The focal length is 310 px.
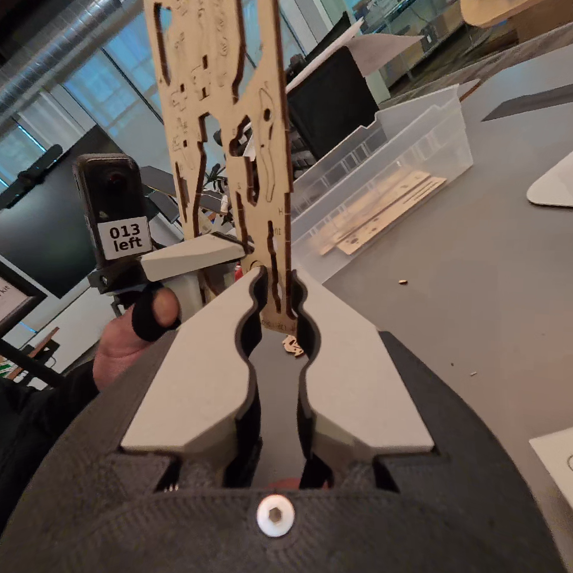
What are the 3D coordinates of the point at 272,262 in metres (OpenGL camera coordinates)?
(-0.007, 0.011, -0.141)

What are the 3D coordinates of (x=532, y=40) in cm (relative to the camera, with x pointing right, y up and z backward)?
(199.4, 199.2, -267.9)

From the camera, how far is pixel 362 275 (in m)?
0.402

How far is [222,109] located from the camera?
0.146m

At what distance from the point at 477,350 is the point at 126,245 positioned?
0.940 ft

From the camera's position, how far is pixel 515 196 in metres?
0.333

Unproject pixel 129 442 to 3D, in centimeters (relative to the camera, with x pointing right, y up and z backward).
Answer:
(-3.2, -3.2, -6.2)

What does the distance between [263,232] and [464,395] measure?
0.584 ft

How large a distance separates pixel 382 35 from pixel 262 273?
0.699 metres

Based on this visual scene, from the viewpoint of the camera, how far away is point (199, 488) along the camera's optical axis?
0.177 ft

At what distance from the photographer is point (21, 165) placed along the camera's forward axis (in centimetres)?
391.7

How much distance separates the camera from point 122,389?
0.240 feet

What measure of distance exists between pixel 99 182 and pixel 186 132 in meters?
0.106

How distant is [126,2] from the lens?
361.2 cm

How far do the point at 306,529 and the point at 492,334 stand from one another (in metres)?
0.237

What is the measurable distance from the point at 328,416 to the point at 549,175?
0.379m

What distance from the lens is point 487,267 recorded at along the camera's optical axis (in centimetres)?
28.4

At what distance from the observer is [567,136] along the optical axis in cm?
35.3
